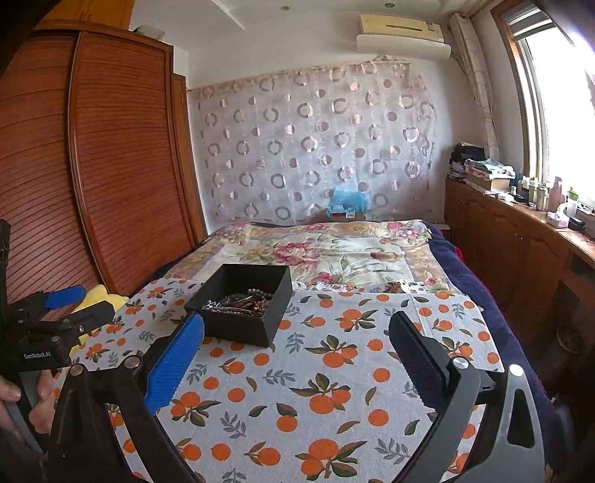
Has the spot at pixel 258,352 got more than 20 centimetres of space between it and the camera? Write 1 for yes and 0 for no.

1

camera to the spot at pixel 486,282 distance pls
Roughly is fine. Write numbers in words.

one hundred eighteen centimetres

Give the depth of the spot at pixel 452,204 relative to the camera. Roughly is fine. Write numbers in words.

one hundred sixty-nine centimetres

How far is it from the spot at pixel 356,194 over to the spot at pixel 156,291? Roughly is fine. Write numbers in words.

one hundred eighty-seven centimetres

Would the spot at pixel 156,291 be more than 60 centimetres from the camera in this shot? Write 1 for yes and 0 for no.

0

What's the z-distance of the spot at pixel 475,220 from the camera? Roughly is fine. Write numbers in words.

one hundred thirty-four centimetres

Which is nearest the camera out of the spot at pixel 242,300 and the spot at pixel 356,194?

the spot at pixel 242,300

